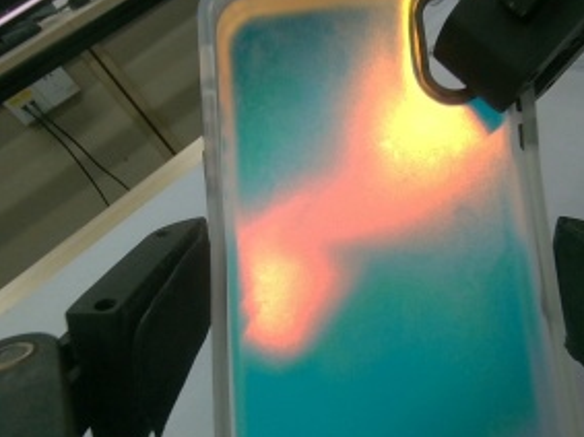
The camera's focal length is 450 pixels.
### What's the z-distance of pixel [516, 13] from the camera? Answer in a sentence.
I'd say 0.088 meters.

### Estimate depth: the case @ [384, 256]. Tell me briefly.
0.090 meters or so.

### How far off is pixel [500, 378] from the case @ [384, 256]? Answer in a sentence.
My estimate is 0.033 meters.

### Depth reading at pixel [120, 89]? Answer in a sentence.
It's roughly 1.367 meters from the lens.

